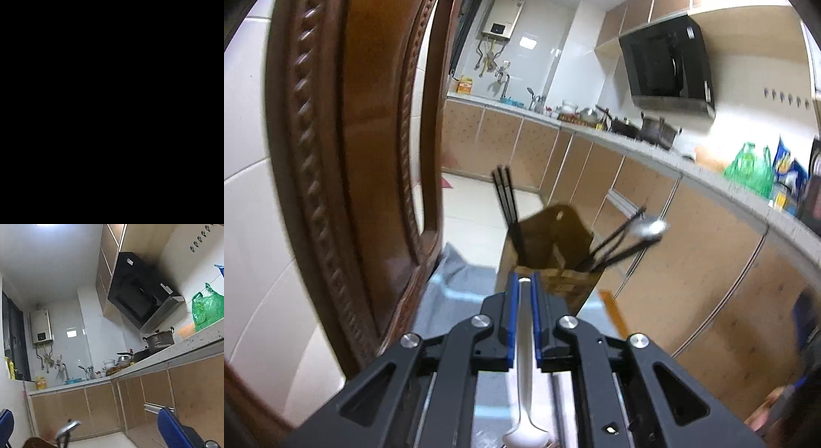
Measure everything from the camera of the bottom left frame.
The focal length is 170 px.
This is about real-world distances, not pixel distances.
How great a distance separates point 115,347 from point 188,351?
6.862 ft

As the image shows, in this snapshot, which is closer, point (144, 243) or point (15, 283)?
point (144, 243)

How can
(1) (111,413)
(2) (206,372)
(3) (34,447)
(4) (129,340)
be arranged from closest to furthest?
(3) (34,447), (2) (206,372), (1) (111,413), (4) (129,340)

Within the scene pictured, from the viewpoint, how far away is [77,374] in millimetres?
2696

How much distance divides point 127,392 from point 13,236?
2.017 metres

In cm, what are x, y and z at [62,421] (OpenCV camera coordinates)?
(-65.2, 114.9, 204.4)

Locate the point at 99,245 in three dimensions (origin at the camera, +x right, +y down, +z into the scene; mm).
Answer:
(-118, -1157, 1976)

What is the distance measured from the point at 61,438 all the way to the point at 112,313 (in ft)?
8.217

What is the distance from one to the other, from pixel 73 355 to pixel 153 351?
169.1 cm

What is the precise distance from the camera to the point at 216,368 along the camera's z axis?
1.472ft

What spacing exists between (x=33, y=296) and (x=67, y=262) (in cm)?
98.4

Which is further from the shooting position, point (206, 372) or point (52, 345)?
point (52, 345)

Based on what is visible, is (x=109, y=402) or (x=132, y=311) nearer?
(x=132, y=311)

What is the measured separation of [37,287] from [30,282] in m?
0.165

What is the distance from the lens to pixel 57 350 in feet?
9.185

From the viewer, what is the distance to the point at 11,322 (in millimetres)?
2325

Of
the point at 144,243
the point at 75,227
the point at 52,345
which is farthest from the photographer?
the point at 52,345

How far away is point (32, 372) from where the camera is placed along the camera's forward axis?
2.648 m

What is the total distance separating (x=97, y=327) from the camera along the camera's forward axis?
2.694 meters

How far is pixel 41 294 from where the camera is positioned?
2.713 meters

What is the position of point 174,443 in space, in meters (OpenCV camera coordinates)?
(0.039, 0.060, 0.081)

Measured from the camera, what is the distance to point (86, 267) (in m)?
2.372

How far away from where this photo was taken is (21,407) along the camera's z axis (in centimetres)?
162.4
